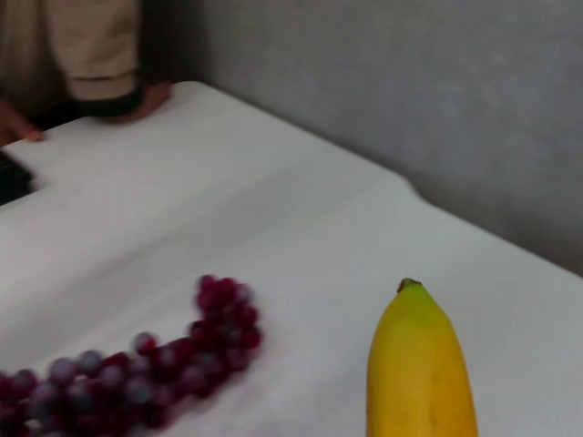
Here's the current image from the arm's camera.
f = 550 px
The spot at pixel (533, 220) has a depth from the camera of 53.0 cm.
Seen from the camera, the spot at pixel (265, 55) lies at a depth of 69.1 cm.
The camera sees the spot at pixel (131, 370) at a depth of 35.8 cm.
